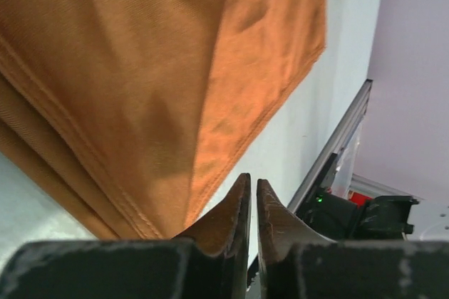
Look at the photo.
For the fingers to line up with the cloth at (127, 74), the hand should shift 5 centimetres to the left.
